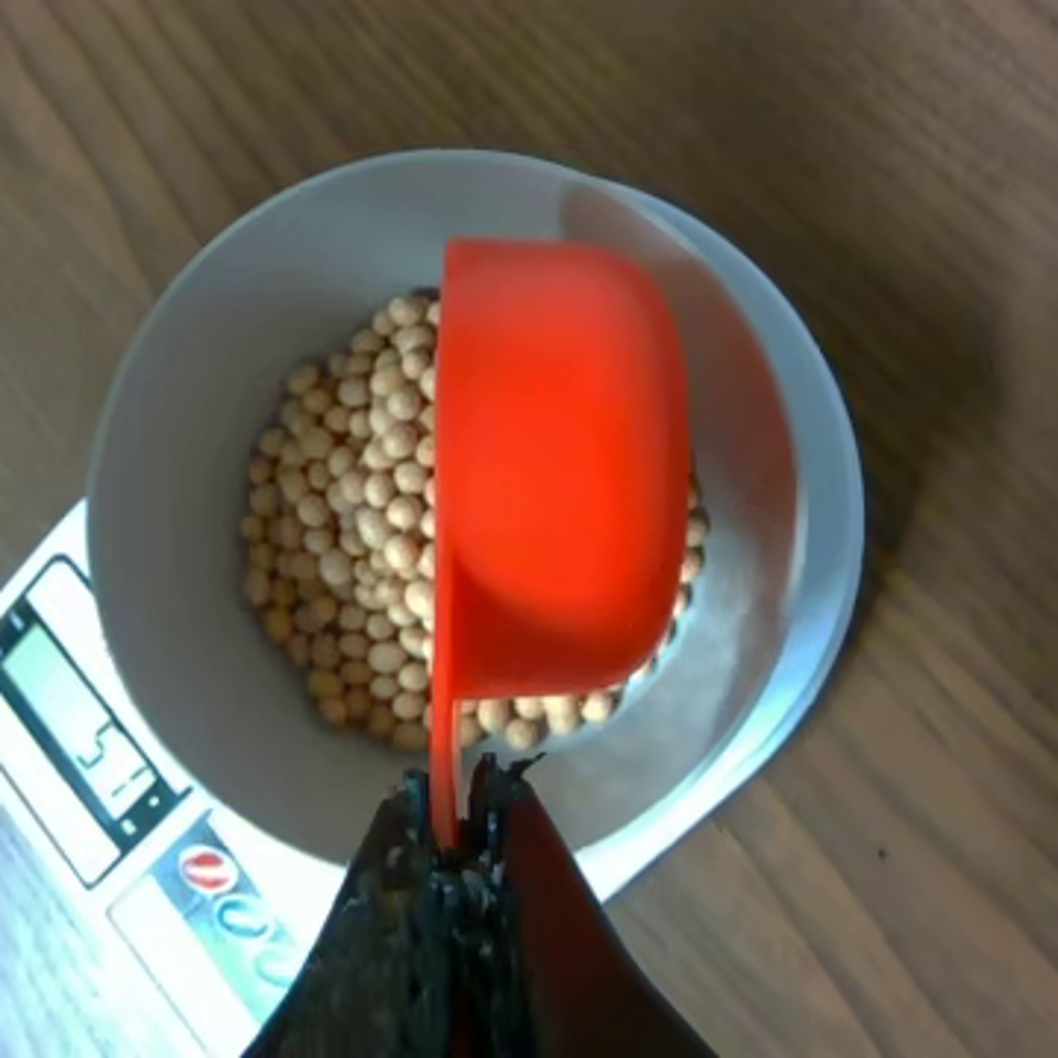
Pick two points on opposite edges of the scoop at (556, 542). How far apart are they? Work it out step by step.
Real span: about 2.9 cm
Endpoints: (436, 541), (683, 545)
Span in pixels = sqrt((683 - 436)^2 + (545 - 541)^2) = 247 px
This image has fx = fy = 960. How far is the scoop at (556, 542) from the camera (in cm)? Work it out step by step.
Distance = focal length * real span / span in pixels = 960 * 2.9 / 247 = 11.3 cm
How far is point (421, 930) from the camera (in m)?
0.072
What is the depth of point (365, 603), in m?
0.193
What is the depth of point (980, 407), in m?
0.211
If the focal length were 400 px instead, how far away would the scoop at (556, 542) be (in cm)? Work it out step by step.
Distance = focal length * real span / span in pixels = 400 * 2.9 / 247 = 4.7 cm
